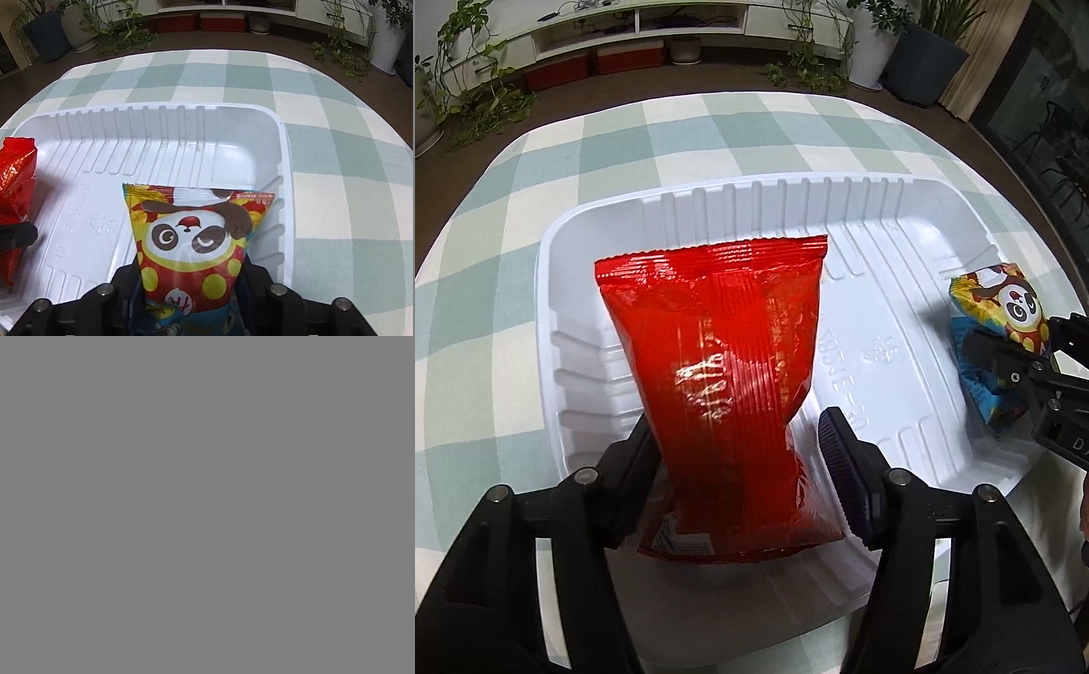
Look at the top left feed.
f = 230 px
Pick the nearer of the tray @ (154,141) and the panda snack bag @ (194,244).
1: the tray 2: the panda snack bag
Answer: 2
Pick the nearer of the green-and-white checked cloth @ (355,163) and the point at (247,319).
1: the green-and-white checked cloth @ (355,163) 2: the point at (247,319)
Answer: 2
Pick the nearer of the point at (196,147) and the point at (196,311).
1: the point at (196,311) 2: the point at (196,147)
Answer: 1
